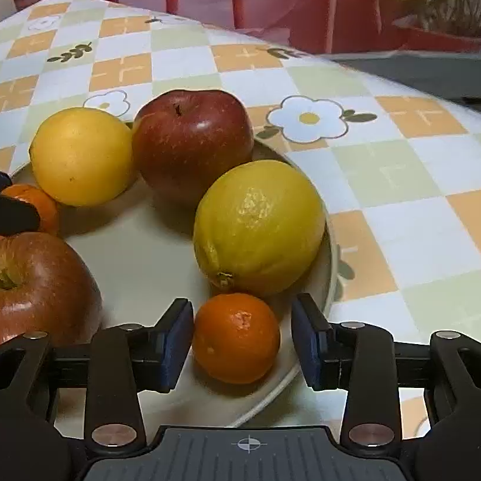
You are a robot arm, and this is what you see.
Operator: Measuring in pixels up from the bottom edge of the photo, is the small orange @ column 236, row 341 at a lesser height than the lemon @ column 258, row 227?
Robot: Yes
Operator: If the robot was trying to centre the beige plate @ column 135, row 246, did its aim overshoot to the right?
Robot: Yes
